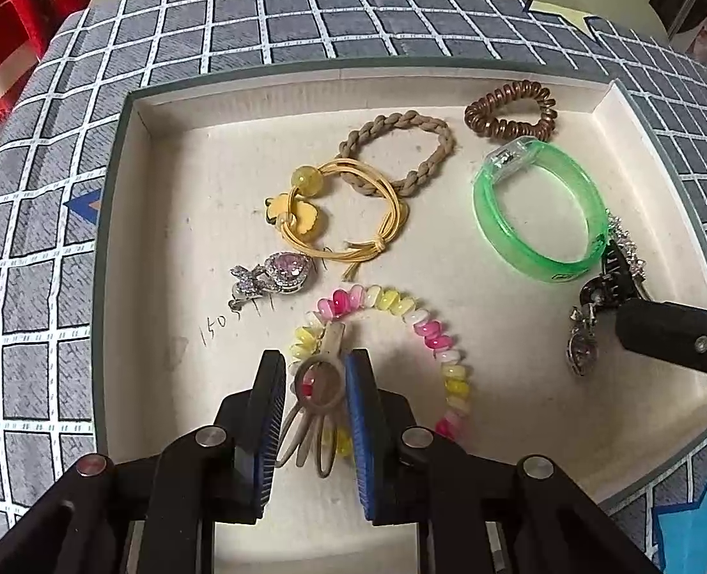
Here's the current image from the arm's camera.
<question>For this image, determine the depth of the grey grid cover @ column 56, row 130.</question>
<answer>7.3in</answer>
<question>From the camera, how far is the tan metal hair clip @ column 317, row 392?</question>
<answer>5.4in</answer>
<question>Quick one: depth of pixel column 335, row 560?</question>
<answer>4.9in</answer>
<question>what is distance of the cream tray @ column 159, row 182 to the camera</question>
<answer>6.7in</answer>
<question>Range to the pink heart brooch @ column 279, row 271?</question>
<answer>6.0in</answer>
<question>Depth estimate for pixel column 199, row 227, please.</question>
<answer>6.4in</answer>
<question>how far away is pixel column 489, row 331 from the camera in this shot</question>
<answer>6.3in</answer>
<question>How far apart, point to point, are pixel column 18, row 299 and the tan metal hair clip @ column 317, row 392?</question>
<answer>6.3in</answer>
